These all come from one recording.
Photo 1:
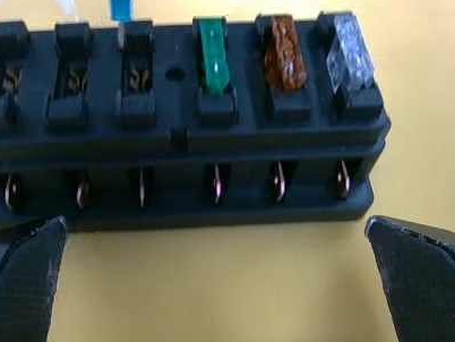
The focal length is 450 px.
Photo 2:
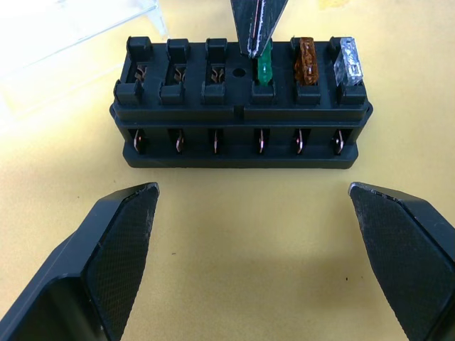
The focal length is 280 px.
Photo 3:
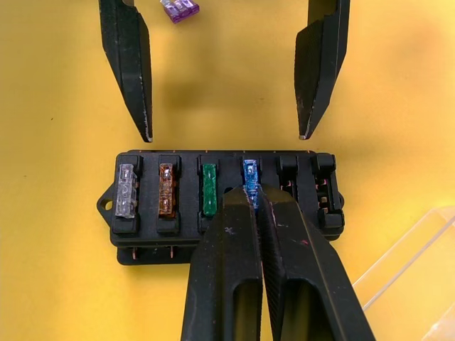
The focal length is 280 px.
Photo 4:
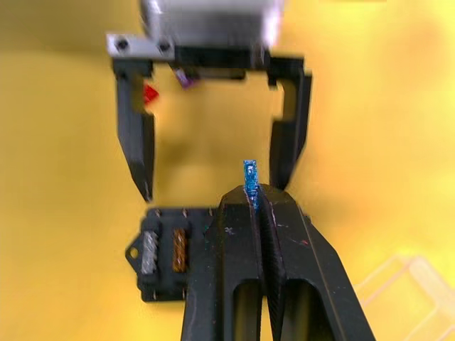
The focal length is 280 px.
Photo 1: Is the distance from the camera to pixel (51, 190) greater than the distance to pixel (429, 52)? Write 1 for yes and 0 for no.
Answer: 0
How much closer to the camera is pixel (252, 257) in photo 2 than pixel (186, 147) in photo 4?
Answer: 3.5 inches
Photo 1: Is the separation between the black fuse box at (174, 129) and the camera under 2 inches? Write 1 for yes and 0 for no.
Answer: 0
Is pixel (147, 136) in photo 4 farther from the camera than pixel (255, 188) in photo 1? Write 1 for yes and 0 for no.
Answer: 1
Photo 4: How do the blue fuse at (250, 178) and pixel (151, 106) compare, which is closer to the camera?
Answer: The blue fuse at (250, 178)
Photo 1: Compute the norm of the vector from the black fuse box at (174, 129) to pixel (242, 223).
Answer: 1.2 inches
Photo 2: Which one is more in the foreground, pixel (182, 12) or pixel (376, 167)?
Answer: Pixel (376, 167)
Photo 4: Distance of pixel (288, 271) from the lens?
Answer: 2.3 inches
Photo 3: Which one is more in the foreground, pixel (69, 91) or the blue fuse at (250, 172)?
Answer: The blue fuse at (250, 172)
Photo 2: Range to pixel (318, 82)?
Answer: 4.0 inches
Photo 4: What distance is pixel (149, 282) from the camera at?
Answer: 5.3 inches
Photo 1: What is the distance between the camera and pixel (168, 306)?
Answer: 4.1 inches
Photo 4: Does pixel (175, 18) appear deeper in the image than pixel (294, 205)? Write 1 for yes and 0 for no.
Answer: 1
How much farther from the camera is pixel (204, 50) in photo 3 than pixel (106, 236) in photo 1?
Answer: 2.2 inches
